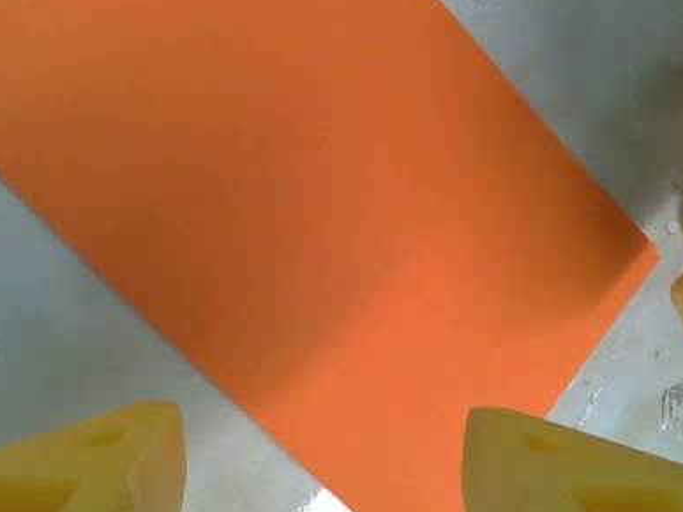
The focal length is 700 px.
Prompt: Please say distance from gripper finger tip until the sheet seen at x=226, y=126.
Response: ~71 mm.

